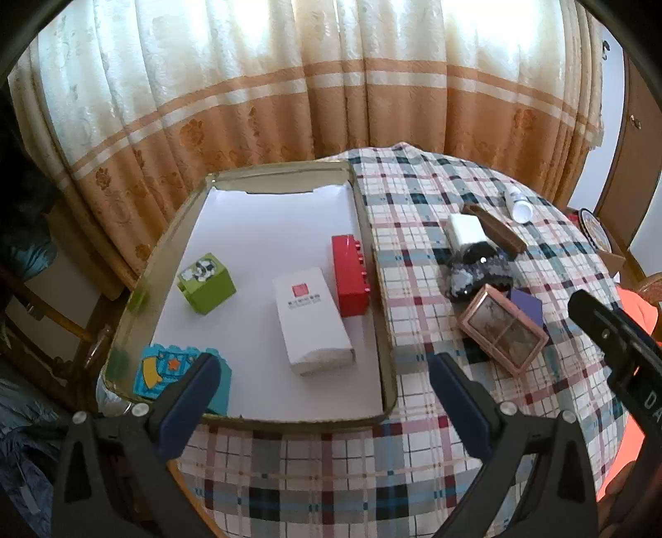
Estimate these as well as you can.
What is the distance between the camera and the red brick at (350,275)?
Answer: 0.185 m or so.
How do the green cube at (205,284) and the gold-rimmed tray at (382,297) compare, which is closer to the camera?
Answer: The gold-rimmed tray is nearer.
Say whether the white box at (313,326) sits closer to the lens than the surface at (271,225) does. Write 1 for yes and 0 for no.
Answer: 1
